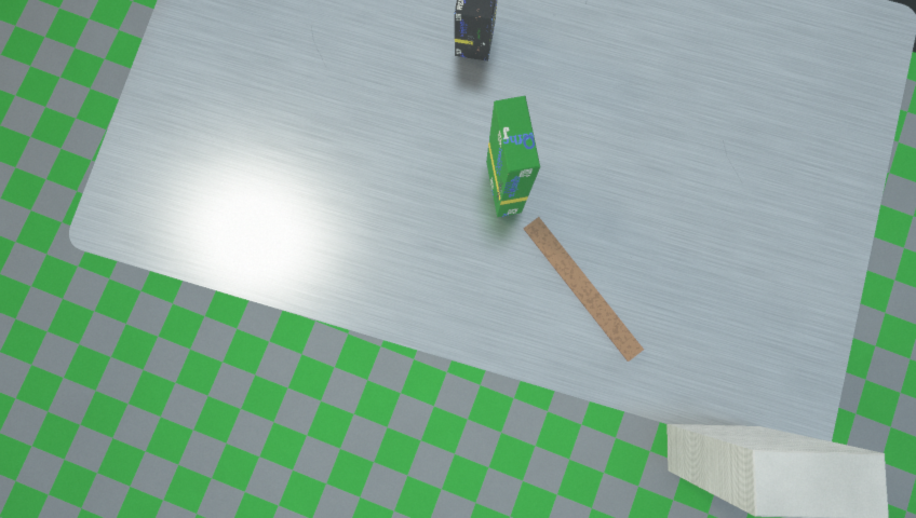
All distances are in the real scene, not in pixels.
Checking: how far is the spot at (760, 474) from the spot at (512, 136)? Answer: 0.233 meters.
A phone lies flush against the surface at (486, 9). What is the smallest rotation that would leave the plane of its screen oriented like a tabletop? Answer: 1 degree.
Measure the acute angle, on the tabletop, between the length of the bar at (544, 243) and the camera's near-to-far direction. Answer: 36 degrees.
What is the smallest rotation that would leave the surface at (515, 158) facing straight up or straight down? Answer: 0 degrees.
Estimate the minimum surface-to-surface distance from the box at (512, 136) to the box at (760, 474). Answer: 0.194 meters.
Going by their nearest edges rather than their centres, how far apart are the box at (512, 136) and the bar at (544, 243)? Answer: 0.011 meters.
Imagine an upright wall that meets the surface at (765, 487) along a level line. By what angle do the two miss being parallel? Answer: 90 degrees.
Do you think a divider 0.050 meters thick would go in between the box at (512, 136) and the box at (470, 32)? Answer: Yes.
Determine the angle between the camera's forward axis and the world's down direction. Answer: 9 degrees.
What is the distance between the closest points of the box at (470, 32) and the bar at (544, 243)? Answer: 0.136 meters.
